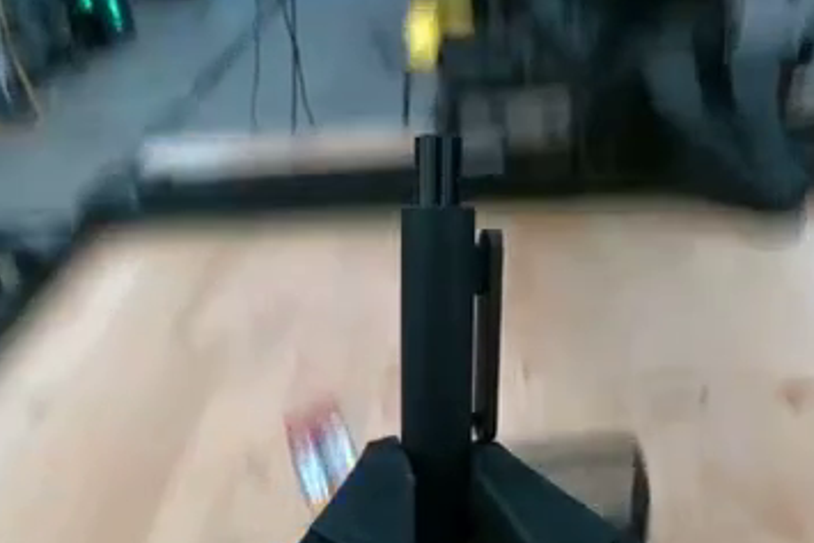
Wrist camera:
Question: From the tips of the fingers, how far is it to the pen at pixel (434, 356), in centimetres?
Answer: 1.9cm

